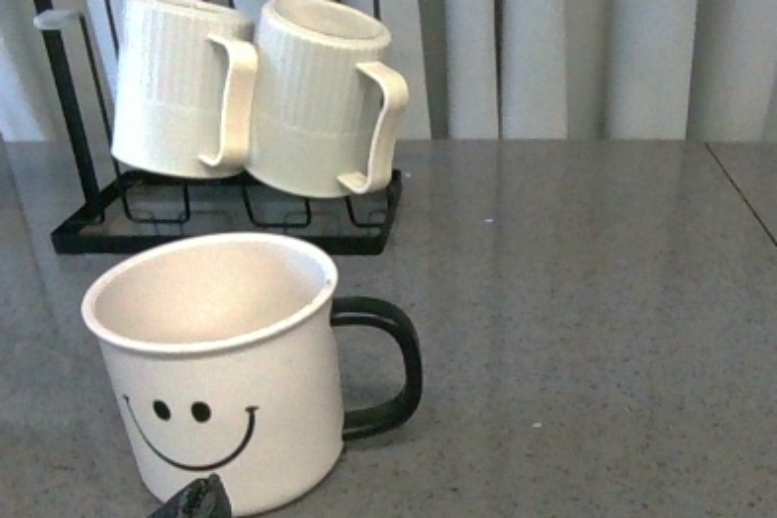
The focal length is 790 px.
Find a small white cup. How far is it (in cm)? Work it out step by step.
Position in the image: (188, 58)
Edge pixels: (177, 177), (192, 0)
Apparent size = sqrt((192 - 177)^2 + (177 - 0)^2) = 178 px
Real size ≈ 10.4 cm
Distance from the camera = focal length * real size / apparent size = 790 * 10.4 / 178 = 46.2 cm
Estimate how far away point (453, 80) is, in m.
0.738
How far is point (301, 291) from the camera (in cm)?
34.0
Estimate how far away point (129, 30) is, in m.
0.461
